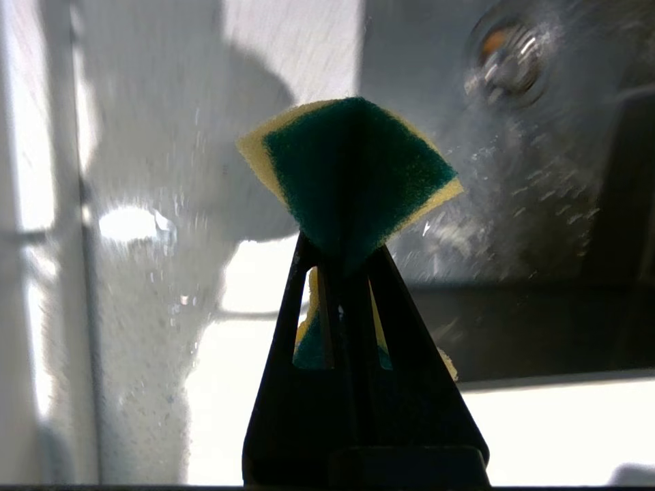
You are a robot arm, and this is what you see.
the depth at pixel <267, 23>? Roughly is fine. Reply in plain English.
The camera is 25cm from pixel <267, 23>.

the depth at pixel <529, 472>? Roughly is fine. Reply in plain English.
The camera is 35cm from pixel <529, 472>.

the depth at pixel <638, 326>? Roughly is fine. Reply in plain English.
The camera is 45cm from pixel <638, 326>.

the depth at pixel <241, 415>? Roughly is fine. Reply in plain English.
The camera is 28cm from pixel <241, 415>.

the depth at pixel <471, 367>? Roughly is fine. Reply in plain English.
The camera is 36cm from pixel <471, 367>.

the depth at pixel <100, 244>? Roughly is fine. Reply in plain English.
The camera is 24cm from pixel <100, 244>.

For the log: distance between pixel <529, 472> and pixel <638, 326>? Roughly is fine. Reply in plain English.
Around 20cm, point to point.

